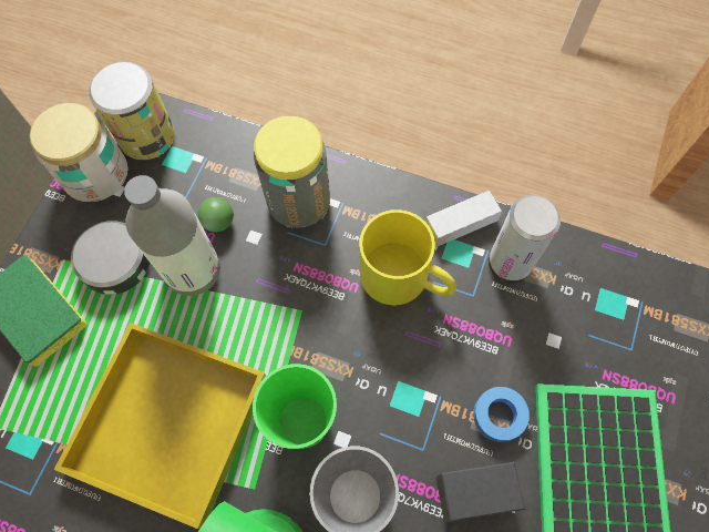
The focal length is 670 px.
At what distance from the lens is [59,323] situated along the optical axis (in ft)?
2.505

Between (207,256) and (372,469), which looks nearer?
(372,469)

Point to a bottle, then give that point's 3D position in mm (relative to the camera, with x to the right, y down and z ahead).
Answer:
[171,236], at (-183, -29, 664)

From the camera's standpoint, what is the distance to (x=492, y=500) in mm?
659

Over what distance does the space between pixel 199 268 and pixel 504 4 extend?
1639 millimetres

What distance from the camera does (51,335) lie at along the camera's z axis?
0.758 metres

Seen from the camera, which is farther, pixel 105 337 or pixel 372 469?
pixel 105 337

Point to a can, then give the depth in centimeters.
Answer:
(132, 110), 77.2 centimeters

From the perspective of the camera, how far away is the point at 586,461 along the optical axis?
27.91 inches

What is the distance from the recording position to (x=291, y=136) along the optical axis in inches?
28.49

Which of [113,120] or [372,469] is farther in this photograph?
[113,120]

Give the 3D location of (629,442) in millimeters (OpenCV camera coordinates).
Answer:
(296, 190, 714)

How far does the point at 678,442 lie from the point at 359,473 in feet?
1.156

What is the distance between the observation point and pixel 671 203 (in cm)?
177.4

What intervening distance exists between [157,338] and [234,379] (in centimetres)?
9.8

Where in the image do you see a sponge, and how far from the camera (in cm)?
(29, 310), 76.9 cm

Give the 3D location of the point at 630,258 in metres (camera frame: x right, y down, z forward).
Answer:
(0.337, -0.009, 0.811)

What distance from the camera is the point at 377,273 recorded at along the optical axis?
713 millimetres

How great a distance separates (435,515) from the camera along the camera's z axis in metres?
0.705

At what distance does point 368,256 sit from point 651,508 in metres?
0.411
